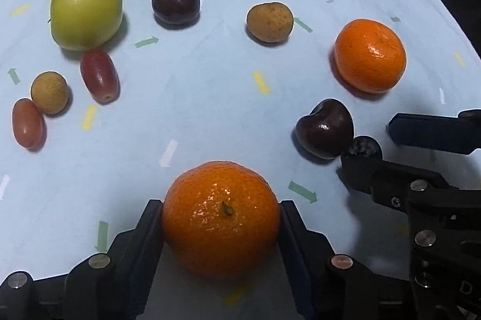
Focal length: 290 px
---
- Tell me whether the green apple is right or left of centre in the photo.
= left
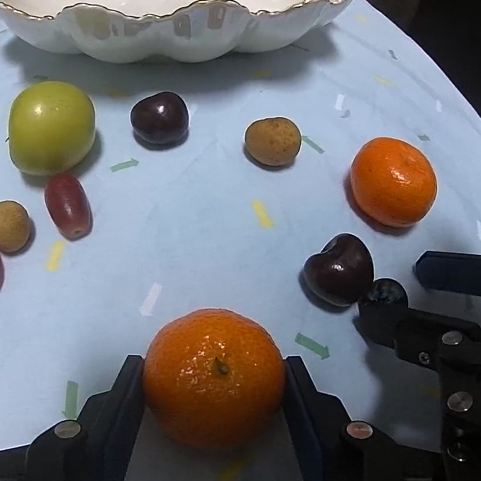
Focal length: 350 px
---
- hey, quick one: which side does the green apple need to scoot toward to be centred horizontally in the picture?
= right
